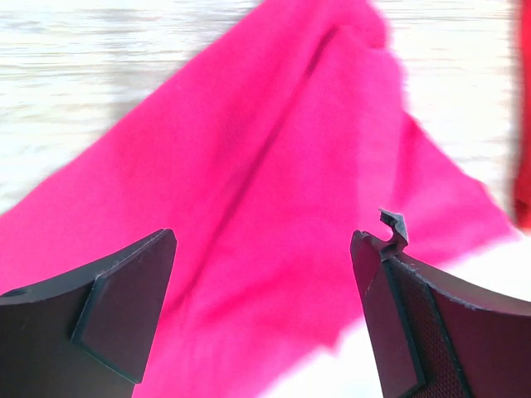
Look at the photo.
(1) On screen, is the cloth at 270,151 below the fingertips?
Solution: no
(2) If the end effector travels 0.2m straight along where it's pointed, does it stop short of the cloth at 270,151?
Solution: no
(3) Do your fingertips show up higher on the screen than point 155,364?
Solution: yes
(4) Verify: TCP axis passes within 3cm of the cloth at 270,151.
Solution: yes
